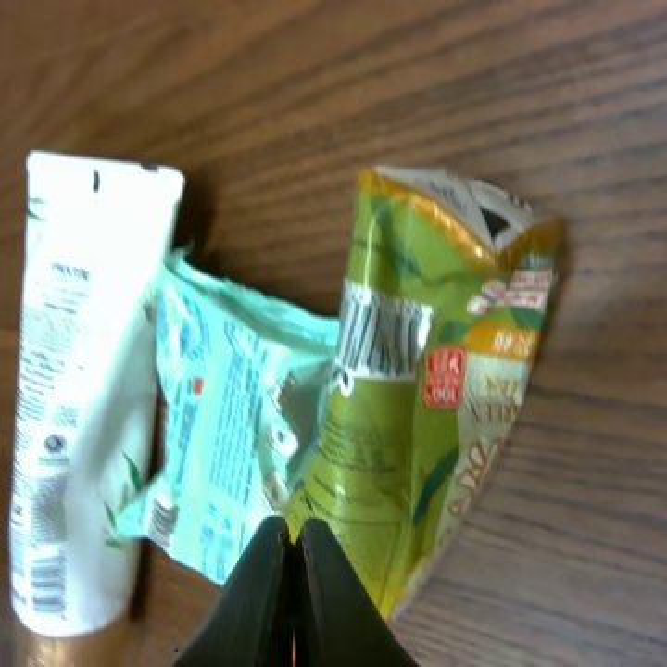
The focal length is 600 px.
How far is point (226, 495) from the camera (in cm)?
19.9
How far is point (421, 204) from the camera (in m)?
0.127
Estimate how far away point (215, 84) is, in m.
0.221
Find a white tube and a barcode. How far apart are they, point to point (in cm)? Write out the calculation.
White tube: pixel (100, 201), depth ≈ 21.8 cm
Barcode: pixel (384, 321), depth ≈ 13.1 cm
Gap in the image plane ≈ 10.0 cm
Depth gap = 21.8 - 13.1 = 8.7 cm
Distance = √(gap in the image plane² + depth gap²) = √(10.0² + 8.7²) = 13.3 cm
